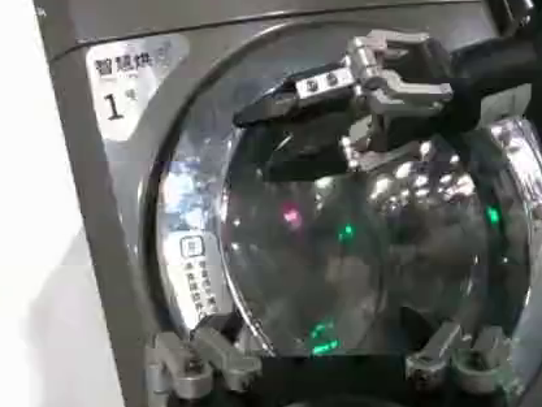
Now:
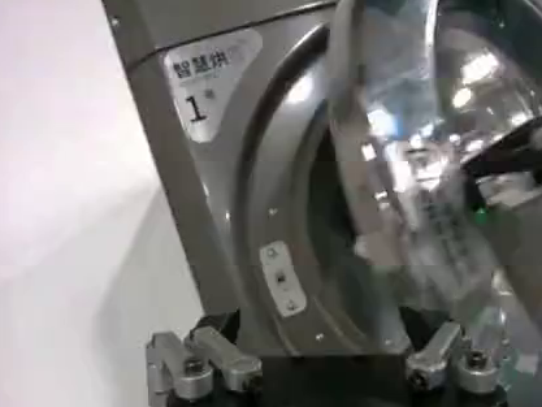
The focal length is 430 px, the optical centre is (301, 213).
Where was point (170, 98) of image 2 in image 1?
[89, 94]
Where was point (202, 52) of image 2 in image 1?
[126, 52]
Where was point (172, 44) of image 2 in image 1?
[96, 40]
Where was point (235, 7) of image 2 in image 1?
[166, 10]
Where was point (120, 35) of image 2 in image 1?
[45, 26]
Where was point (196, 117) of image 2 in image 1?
[114, 116]
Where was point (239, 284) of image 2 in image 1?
[141, 287]
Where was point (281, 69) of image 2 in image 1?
[205, 78]
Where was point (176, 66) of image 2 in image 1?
[98, 63]
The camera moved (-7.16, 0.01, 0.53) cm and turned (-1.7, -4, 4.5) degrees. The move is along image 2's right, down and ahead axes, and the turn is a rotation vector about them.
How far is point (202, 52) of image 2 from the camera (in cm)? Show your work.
Match in image 1: (126, 52)
Lens distortion: small
Without the rotation = (126, 52) rotated by (1.7, 4, -4.5) degrees = (146, 55)
Disparity in x = 146 - 202 = -56 px
Pixels from centre = 146 - 301 = -155 px
Depth = (focal length * move right - pixels from centre * move ahead) / disparity = (430 * (-7.16) - (-155) * 0.53) / (-56) = (-3078.8 - (-82.15)) / (-56) = -2996.65 / (-56) = 53.5 cm
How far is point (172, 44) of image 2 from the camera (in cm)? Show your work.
Match in image 1: (96, 40)
Lens distortion: small
Without the rotation = (96, 40) rotated by (1.7, 4, -4.5) degrees = (117, 46)
Disparity in x = 117 - 172 = -55 px
Pixels from centre = 117 - 301 = -184 px
Depth = (focal length * move right - pixels from centre * move ahead) / disparity = (430 * (-7.16) - (-184) * 0.53) / (-55) = (-3078.8 - (-97.52)) / (-55) = -2981.28 / (-55) = 54.2 cm
